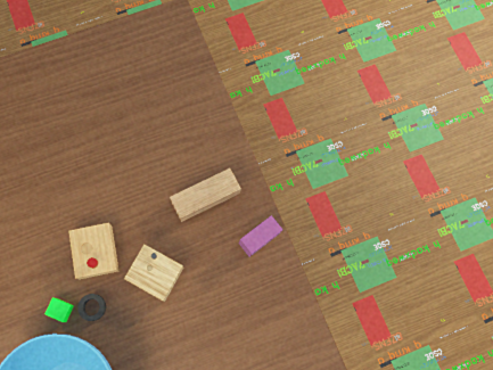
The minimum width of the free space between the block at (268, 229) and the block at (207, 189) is 8 cm.
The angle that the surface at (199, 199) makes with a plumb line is 89°.
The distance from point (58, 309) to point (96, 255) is 12 cm.
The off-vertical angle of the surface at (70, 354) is 42°.
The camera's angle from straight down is 15°.
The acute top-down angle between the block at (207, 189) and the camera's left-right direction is 28°.
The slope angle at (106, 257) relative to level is 0°.
